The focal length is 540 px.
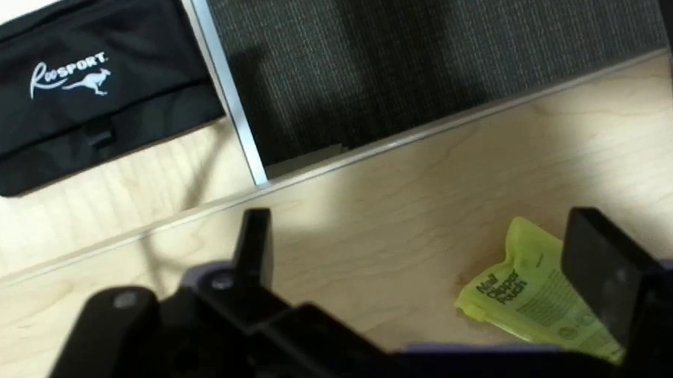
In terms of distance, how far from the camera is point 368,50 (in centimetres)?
103.7

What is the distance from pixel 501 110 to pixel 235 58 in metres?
0.838

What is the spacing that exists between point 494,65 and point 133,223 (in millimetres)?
835

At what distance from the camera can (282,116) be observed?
3.507ft

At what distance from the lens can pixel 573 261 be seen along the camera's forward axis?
160 millimetres

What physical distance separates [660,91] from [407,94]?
78.5 centimetres

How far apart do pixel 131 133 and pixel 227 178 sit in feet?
0.230

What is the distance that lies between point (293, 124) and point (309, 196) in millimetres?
791

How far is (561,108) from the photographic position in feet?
0.927

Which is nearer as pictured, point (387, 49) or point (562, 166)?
point (562, 166)

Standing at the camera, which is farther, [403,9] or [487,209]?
[403,9]

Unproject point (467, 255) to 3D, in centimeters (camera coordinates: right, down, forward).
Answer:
(7.2, 3.6, 30.1)

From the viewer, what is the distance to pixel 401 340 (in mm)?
314

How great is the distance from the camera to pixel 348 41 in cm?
103.3

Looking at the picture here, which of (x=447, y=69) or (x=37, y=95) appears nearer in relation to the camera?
(x=37, y=95)

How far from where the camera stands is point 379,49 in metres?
1.036

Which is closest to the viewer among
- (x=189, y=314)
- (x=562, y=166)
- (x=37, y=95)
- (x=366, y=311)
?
(x=189, y=314)

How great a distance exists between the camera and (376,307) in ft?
1.016

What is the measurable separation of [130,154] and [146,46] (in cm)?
7.8

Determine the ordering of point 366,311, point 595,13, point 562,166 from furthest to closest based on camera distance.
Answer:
point 595,13 > point 366,311 > point 562,166

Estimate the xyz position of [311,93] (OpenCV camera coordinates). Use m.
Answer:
(-0.050, -0.187, 1.058)

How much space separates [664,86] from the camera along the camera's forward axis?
28.0cm

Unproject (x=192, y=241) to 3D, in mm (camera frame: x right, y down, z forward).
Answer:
(-81, 29, 303)
